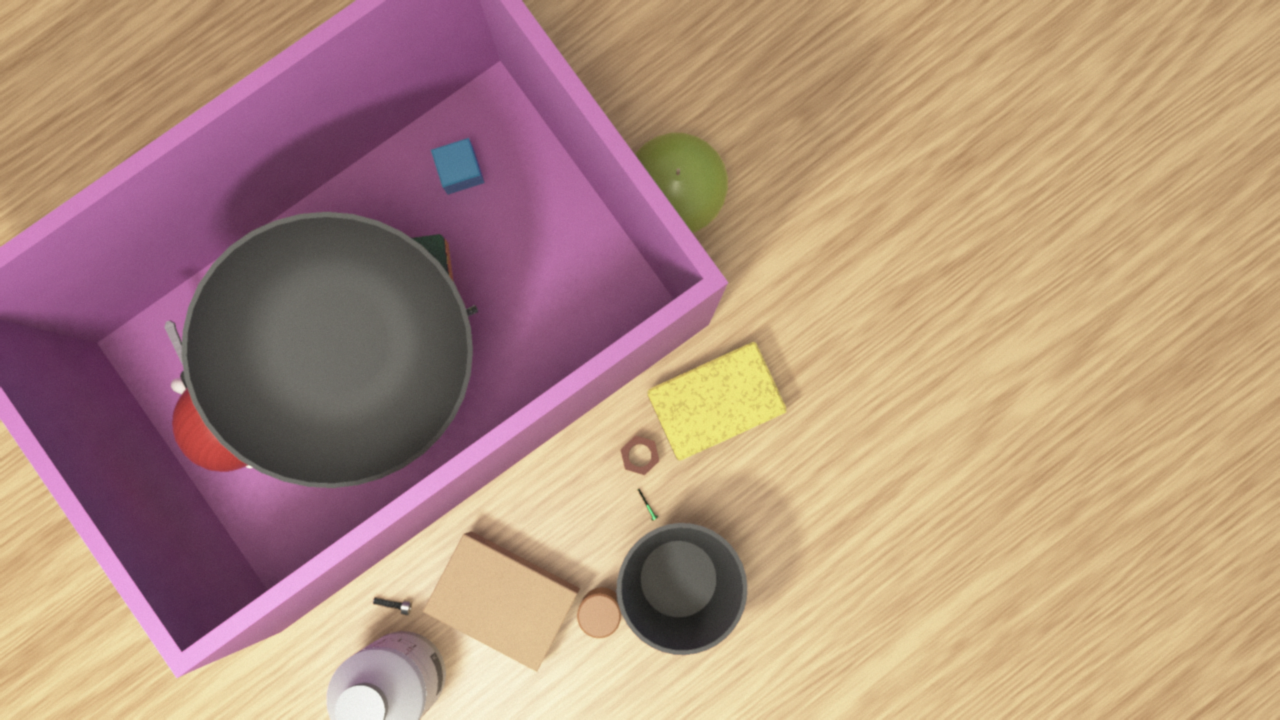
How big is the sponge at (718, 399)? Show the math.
True size ≈ 8.5 cm
Edges: (662, 425), (771, 376)
Size in the image = √((771 - 662)² + (425 - 376)²) = 120 px
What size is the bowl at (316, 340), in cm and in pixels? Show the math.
True size ≈ 17.3 cm
Edges: (226, 250), (426, 450)
Size in the image = √((426 - 226)² + (450 - 250)²) = 283 px
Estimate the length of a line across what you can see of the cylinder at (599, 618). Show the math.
True size ≈ 3.4 cm
Edges: (592, 589), (604, 637)
Size in the image = √((604 - 592)² + (637 - 589)²) = 49 px
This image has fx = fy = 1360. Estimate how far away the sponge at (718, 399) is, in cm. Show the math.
Distance = focal length · true size / size in the image = 1360 · 8.5 / 120 = 96.3 cm
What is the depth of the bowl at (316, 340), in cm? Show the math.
Distance = focal length · true size / size in the image = 1360 · 17.3 / 283 = 83.1 cm
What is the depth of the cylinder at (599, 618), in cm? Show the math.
Distance = focal length · true size / size in the image = 1360 · 3.4 / 49 = 94.4 cm
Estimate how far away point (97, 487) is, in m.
0.81
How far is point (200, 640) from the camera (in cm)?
75.8
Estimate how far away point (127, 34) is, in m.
1.01
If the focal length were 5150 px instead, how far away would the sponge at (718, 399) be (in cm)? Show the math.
Distance = focal length · true size / size in the image = 5150 · 8.5 / 120 = 364.8 cm
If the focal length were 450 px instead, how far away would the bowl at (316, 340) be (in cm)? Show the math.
Distance = focal length · true size / size in the image = 450 · 17.3 / 283 = 27.5 cm
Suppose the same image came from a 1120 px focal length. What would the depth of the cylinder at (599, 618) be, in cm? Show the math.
Distance = focal length · true size / size in the image = 1120 · 3.4 / 49 = 77.7 cm
